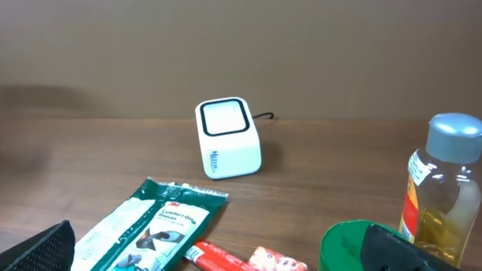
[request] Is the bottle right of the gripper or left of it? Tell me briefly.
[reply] Going by the photo, right.
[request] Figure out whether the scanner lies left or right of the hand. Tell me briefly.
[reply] I'm going with right.
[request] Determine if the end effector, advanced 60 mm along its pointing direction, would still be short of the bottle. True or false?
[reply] True
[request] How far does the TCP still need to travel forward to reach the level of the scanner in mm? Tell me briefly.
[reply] Close to 325 mm.
